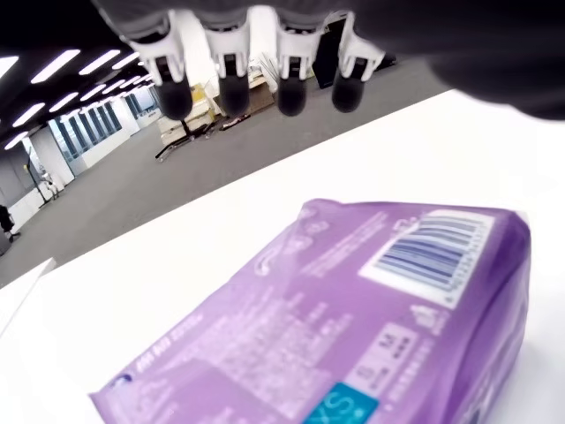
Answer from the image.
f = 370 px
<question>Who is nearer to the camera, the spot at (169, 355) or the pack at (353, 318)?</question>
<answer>The pack at (353, 318)</answer>
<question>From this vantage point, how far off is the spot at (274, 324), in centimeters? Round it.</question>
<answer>~8 cm</answer>
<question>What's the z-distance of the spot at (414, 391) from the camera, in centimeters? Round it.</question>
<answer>~6 cm</answer>
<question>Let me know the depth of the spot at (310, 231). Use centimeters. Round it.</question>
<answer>~11 cm</answer>
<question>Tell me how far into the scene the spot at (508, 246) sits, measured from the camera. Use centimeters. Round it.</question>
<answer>~8 cm</answer>
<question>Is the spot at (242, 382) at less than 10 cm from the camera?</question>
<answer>Yes</answer>
